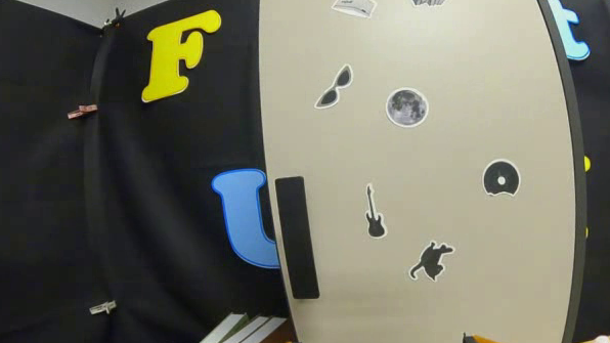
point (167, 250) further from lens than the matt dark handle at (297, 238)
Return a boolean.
True
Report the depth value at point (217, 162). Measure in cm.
The depth is 83.0 cm.
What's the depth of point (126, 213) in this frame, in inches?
33.7 in, roughly.
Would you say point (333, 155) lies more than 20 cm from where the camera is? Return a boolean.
True
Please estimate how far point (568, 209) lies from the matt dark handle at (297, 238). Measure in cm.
It comes to 28.3 cm.
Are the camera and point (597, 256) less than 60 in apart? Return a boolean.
True
